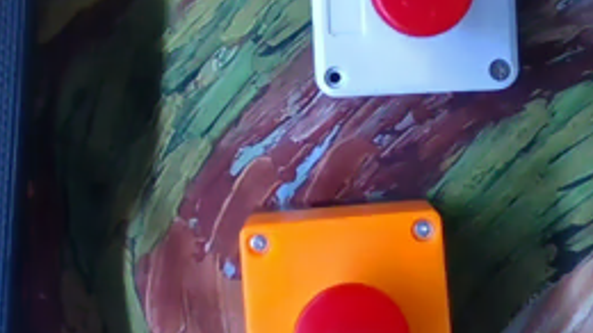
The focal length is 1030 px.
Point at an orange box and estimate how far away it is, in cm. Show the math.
Position in the image: (343, 318)
Opposite edges: (246, 311), (447, 295)
Apparent size = sqrt((447 - 246)^2 + (311 - 295)^2) = 202 px
Real size: about 7.1 cm
Distance = focal length * real size / apparent size = 1030 * 7.1 / 202 = 36.2 cm
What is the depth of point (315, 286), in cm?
36.2
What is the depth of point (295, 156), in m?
0.423
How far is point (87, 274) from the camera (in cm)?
41.9
